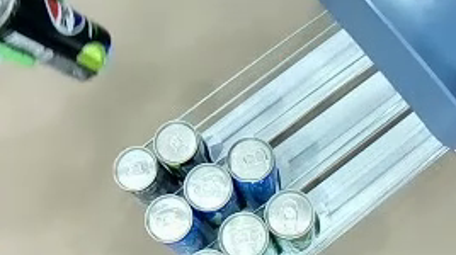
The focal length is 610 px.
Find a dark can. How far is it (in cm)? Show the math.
Location: (208, 186)
Opposite edges: (192, 169), (230, 215)
Apparent size = √((230 - 192)² + (215 - 169)²) = 60 px
Real size ≈ 6.3 cm
Depth = focal length · real size / apparent size = 610 · 6.3 / 60 = 64.0 cm
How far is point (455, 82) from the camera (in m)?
0.555
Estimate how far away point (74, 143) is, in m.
0.822
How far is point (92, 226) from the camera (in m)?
0.780
